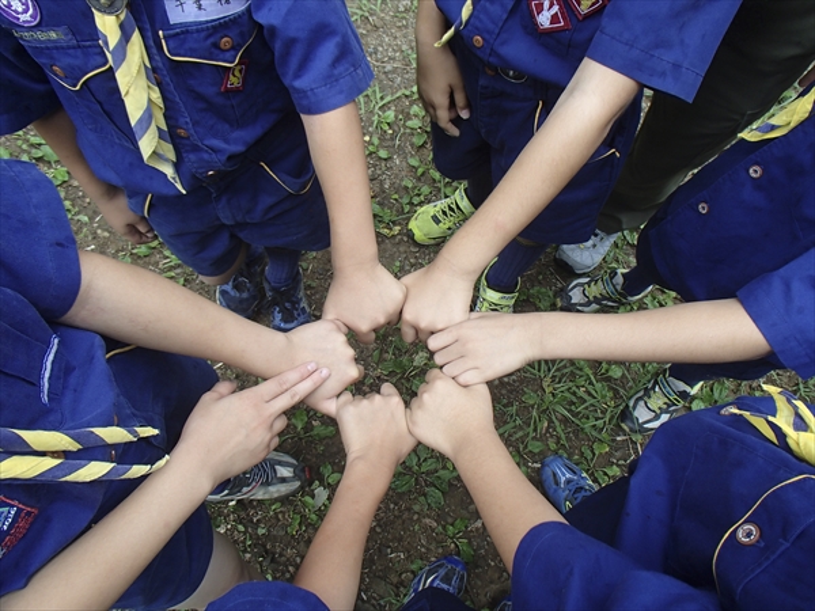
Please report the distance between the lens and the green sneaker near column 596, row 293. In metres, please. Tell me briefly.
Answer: It's roughly 1.25 meters from the lens.
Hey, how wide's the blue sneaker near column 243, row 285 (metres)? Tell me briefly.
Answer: Close to 0.07 meters.
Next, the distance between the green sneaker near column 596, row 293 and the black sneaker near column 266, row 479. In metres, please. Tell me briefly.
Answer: roughly 0.72 meters
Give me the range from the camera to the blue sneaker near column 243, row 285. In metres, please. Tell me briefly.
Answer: Estimated at 1.23 meters.
